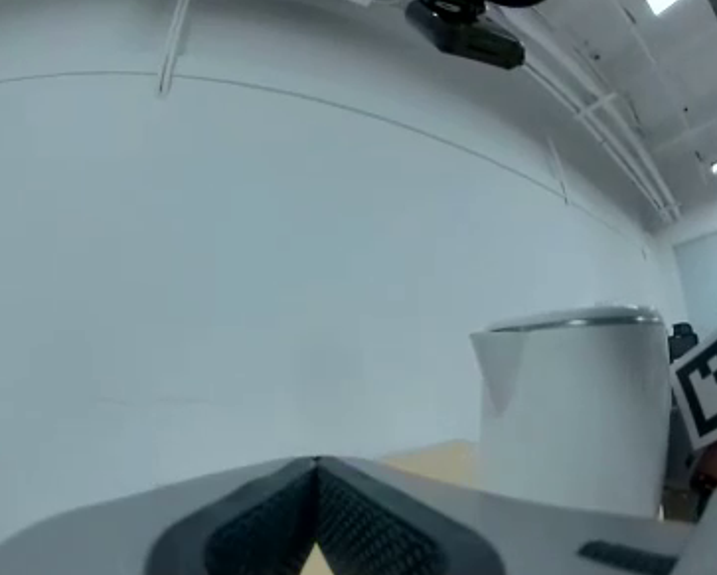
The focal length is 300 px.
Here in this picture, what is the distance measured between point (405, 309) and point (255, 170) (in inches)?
26.63

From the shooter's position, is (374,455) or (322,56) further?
(322,56)

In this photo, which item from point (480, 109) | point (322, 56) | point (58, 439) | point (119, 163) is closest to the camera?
point (58, 439)

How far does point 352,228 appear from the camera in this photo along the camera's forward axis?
1.008 meters

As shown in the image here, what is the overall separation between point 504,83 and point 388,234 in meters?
2.072

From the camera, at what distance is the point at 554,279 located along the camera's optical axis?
158.9 cm

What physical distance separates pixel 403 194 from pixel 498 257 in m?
0.555

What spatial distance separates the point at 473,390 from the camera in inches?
42.87

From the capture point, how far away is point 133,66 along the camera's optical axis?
2.554ft

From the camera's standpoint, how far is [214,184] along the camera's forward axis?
819 mm

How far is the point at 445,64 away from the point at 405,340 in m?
1.829

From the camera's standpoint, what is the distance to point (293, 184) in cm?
94.7

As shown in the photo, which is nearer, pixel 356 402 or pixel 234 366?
pixel 234 366

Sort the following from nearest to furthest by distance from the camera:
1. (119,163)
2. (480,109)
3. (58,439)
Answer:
(58,439) < (119,163) < (480,109)

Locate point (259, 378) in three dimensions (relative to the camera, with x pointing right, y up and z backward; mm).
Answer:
(-261, -243, -742)

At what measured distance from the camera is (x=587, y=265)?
1.902 meters

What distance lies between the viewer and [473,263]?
4.123 feet

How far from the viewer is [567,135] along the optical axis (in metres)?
2.508

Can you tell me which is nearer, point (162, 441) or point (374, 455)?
point (162, 441)

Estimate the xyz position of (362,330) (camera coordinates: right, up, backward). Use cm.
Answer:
(1.4, -13.5, -92.5)

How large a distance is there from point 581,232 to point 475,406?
1.736 meters

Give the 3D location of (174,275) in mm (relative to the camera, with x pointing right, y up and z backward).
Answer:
(-485, 39, -703)

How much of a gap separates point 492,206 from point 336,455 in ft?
4.356
